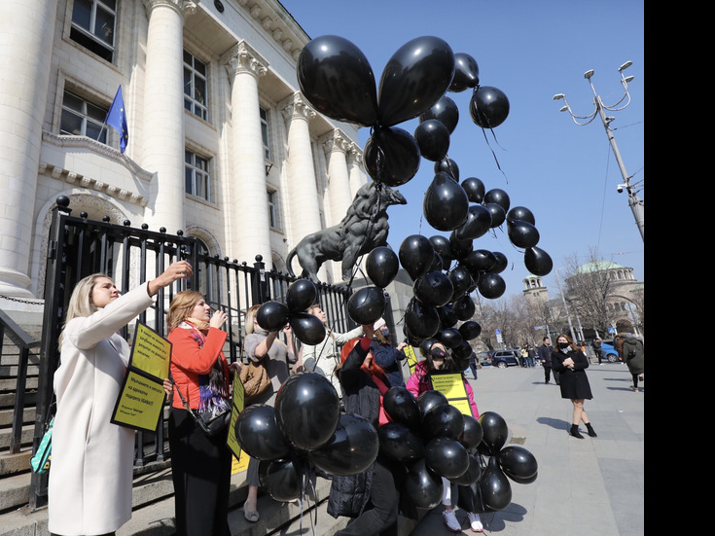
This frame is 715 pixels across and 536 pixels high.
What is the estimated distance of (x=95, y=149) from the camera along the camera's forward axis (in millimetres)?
9859

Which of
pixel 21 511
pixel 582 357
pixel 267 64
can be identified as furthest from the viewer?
pixel 267 64

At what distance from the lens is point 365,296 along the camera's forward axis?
241cm

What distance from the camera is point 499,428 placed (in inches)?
132

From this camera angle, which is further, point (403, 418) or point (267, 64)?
point (267, 64)

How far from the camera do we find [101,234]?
3349mm

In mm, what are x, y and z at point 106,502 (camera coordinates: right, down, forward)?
(-1193, 1116, 1734)

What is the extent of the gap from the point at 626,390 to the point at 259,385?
12824 mm

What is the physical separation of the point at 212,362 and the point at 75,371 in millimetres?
730

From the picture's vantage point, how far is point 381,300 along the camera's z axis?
2.46 m

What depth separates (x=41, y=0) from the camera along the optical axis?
27.5 feet

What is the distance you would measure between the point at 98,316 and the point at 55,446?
0.65 metres

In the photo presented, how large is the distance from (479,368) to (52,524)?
3620 centimetres

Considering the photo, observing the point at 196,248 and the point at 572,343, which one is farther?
the point at 572,343

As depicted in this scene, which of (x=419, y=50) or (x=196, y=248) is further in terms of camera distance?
(x=196, y=248)

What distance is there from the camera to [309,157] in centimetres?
1962

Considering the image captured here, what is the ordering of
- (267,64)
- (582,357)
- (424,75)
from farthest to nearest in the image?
1. (267,64)
2. (582,357)
3. (424,75)

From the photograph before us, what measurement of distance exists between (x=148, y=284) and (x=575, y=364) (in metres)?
7.15

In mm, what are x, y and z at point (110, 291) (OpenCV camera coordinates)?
(-1422, 135, 2103)

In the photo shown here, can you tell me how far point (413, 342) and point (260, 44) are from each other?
1935 cm

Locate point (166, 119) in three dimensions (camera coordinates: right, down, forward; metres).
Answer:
(-6.01, -4.70, 11.69)

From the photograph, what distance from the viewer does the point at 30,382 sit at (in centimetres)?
404

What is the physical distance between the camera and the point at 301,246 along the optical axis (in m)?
8.76
